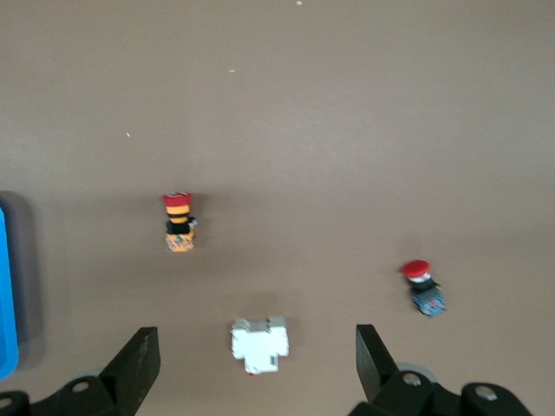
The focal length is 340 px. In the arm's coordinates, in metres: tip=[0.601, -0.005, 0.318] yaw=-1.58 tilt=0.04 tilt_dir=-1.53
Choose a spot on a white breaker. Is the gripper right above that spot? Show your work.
White breaker: at (258, 341)
Where the gripper would land: (261, 225)
Gap right in the picture ≈ -0.008 m
Gap up in the picture ≈ -0.160 m
Picture right, in the arm's axes = (cos(yaw), sin(yaw)) = (cos(-1.58), sin(-1.58)) = (-0.009, -1.000)
Picture up, in the arm's axes = (-sin(yaw), cos(yaw)) = (1.000, -0.009)
Move = gap right · picture right + gap up · picture up = -0.008 · (-0.009, -1.000) + (-0.160) · (1.000, -0.009) = (-0.160, 0.009) m
New position = tip + move = (0.601, -0.005) + (-0.160, 0.009) = (0.441, 0.004) m
Length of the move = √((-0.160)² + 0.009²) = 0.160 m
Lined up (within 0.02 m)? 0.160 ≥ 0.02, so no
